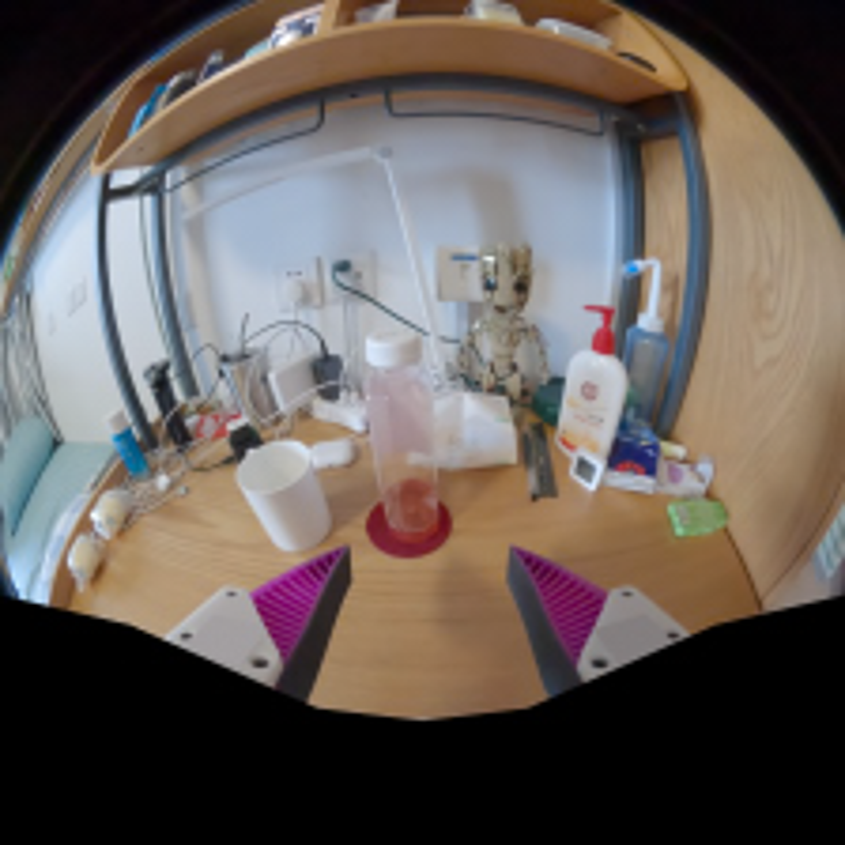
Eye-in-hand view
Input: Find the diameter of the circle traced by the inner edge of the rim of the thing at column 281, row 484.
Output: 0.07 m
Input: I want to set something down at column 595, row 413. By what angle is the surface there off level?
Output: 90°
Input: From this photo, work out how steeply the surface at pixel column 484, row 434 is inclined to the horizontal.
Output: 70°
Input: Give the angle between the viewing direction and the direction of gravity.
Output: 56°
